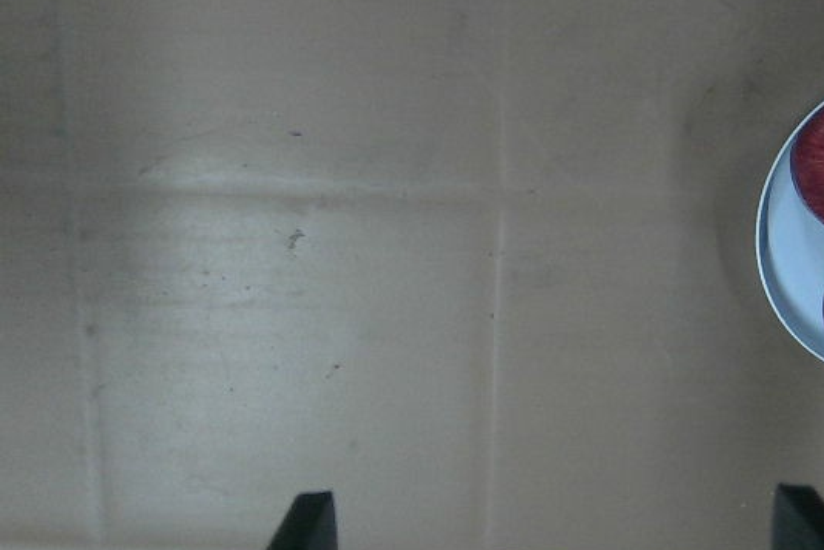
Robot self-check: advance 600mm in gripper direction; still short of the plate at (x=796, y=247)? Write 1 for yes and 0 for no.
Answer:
0
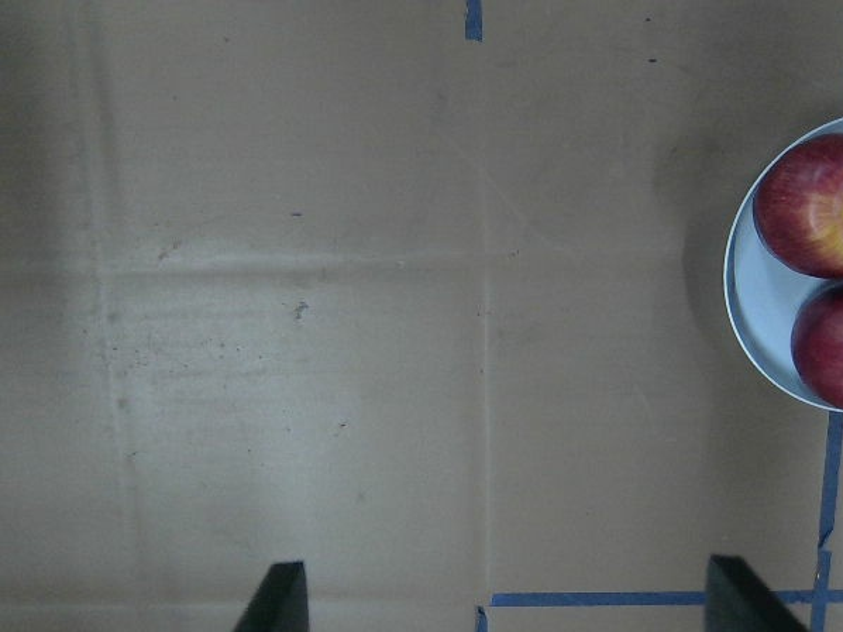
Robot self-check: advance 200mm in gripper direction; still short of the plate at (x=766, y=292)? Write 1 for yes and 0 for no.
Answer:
1
